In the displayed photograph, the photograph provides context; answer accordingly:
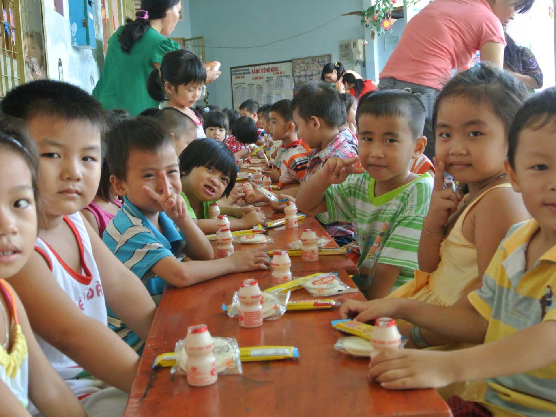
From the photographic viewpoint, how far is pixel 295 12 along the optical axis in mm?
11277

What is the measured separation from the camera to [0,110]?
4.63 ft

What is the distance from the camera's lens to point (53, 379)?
1058mm

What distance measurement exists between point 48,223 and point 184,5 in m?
11.7

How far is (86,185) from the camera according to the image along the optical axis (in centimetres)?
134

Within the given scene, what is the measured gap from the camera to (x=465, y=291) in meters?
1.42

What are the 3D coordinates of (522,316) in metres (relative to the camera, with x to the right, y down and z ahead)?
(0.50, 0.22, 1.08)

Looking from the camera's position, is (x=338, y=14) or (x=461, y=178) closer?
(x=461, y=178)

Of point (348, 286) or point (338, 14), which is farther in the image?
point (338, 14)

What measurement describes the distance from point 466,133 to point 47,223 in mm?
1147

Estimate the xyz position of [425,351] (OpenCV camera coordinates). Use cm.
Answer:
(26, 25, 93)

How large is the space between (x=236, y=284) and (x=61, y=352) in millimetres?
491

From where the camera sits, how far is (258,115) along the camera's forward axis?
958 cm

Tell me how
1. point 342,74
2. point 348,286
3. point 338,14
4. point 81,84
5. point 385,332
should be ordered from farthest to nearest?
point 338,14
point 342,74
point 81,84
point 348,286
point 385,332

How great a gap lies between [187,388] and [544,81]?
369cm

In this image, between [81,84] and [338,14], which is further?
[338,14]

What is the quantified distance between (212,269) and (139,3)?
336 inches

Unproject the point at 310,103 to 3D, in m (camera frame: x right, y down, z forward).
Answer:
(0.20, -0.65, 3.28)

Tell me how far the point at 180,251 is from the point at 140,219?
0.83 ft

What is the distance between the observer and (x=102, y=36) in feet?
17.8

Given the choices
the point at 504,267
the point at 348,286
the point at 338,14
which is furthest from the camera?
the point at 338,14

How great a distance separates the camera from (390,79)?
329 centimetres

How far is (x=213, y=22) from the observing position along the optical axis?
11895 millimetres
